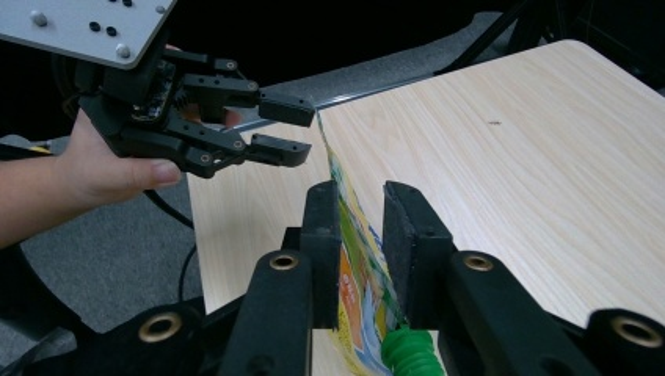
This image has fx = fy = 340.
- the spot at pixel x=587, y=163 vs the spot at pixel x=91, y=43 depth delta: 22.5 centimeters
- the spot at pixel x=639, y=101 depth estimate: 43.4 centimeters
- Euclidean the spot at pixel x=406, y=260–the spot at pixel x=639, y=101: 53.3 centimeters
